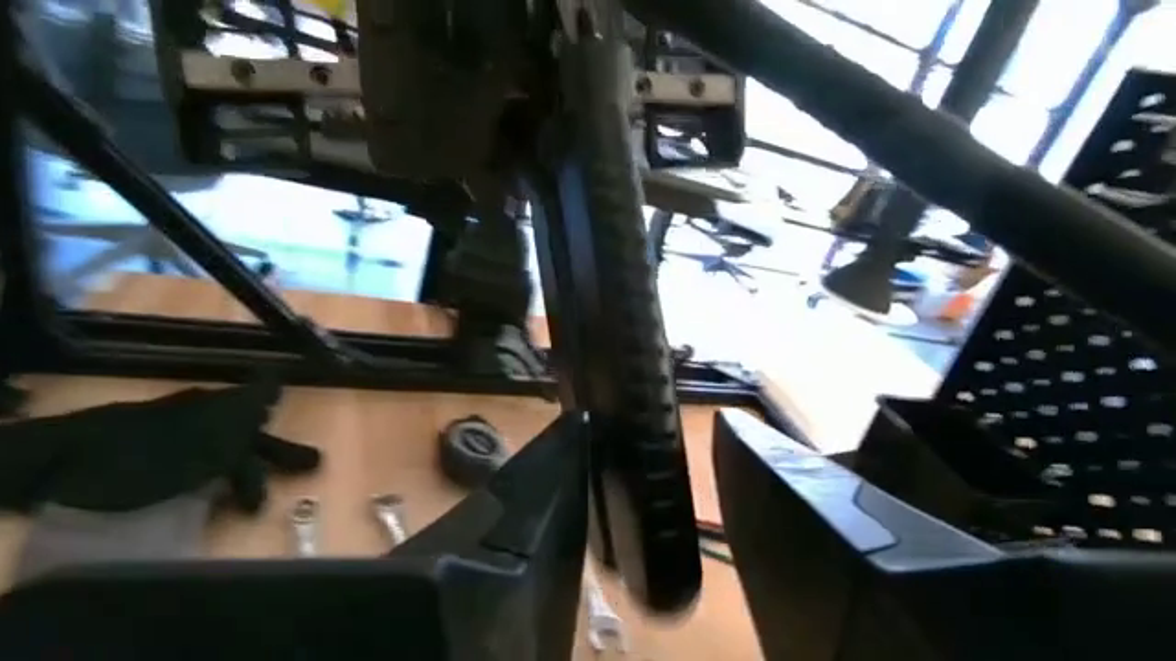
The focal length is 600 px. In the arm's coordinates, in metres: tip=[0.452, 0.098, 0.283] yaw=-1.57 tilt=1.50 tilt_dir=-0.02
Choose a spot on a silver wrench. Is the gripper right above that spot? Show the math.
Silver wrench: pixel (304, 515)
Where the gripper would land: (655, 433)
Offset right in the image ≈ -0.148 m
Offset up in the image ≈ 0.233 m (measured in the arm's xy plane; from this camera angle, the point appears below the landing spot)
Image right, in the arm's axes = (cos(yaw), sin(yaw)) = (cos(-1.57), sin(-1.57)) = (0.001, -1.000)
Image up, in the arm's axes = (-sin(yaw), cos(yaw)) = (1.000, 0.001)
Move = offset right * image right + offset up * image up = -0.148 * (0.001, -1.000) + 0.233 * (1.000, 0.001) = (0.233, 0.148) m
Goal = tip + move = (0.452, 0.098) + (0.233, 0.148) = (0.685, 0.246) m
Length of the move = sqrt(0.233^2 + 0.148^2) = 0.276 m
Lined up (within 0.02 m)? 0.276 >= 0.02, so no
